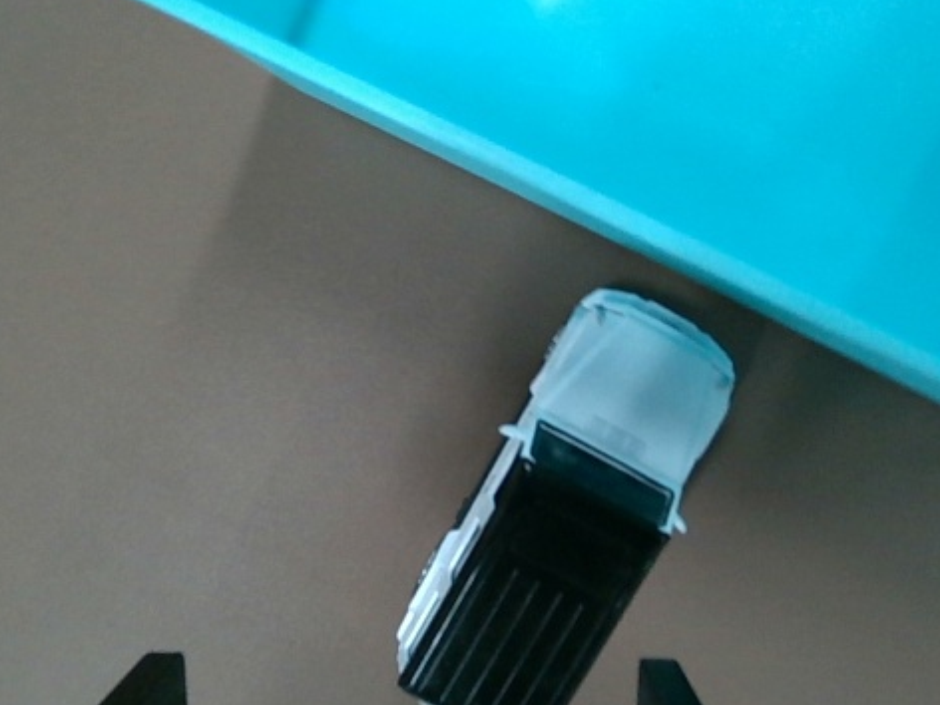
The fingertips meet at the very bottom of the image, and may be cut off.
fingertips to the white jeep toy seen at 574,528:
right by 1.5 in, then up by 0.8 in, then forward by 1.4 in
